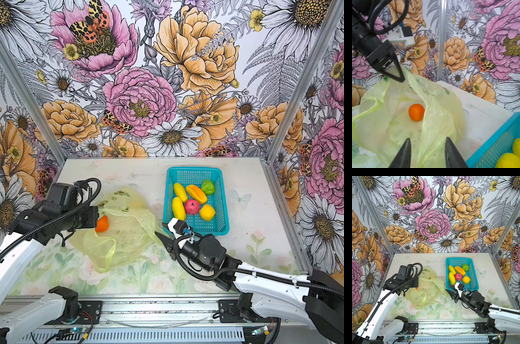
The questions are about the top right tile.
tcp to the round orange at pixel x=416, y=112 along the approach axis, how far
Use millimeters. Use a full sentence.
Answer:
Looking down the gripper's axis, the fingertips are behind the round orange at pixel x=416, y=112 by 262 millimetres.
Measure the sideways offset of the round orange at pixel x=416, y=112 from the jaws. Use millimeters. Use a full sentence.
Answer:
To line the gripper up with the round orange at pixel x=416, y=112, it needs to move 46 millimetres left.
